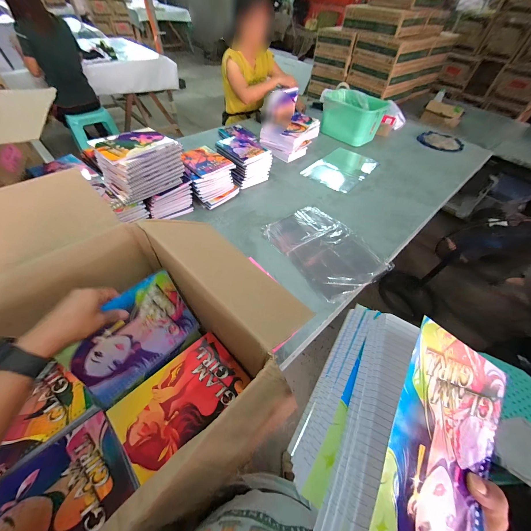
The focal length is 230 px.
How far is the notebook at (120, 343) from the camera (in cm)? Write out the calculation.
Endpoints: (77, 378), (181, 296)
Physical span ≈ 24.0 cm
Span in the image = √((181 − 77)² + (378 − 296)²) = 132 px
Distance from the camera = focal length × physical span ÷ span in the image = 230 × 24.0 ÷ 132 = 41.8 cm
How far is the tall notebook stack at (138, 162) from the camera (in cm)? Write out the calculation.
Endpoints: (98, 166), (184, 167)
Physical span ≈ 28.0 cm
Span in the image = √((184 − 98)² + (167 − 166)²) = 86 px
Distance from the camera = focal length × physical span ÷ span in the image = 230 × 28.0 ÷ 86 = 74.9 cm
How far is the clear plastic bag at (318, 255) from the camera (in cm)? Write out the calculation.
Endpoints: (291, 213), (360, 287)
Physical span ≈ 35.4 cm
Span in the image = √((360 − 291)² + (287 − 213)²) = 101 px
Distance from the camera = focal length × physical span ÷ span in the image = 230 × 35.4 ÷ 101 = 80.6 cm
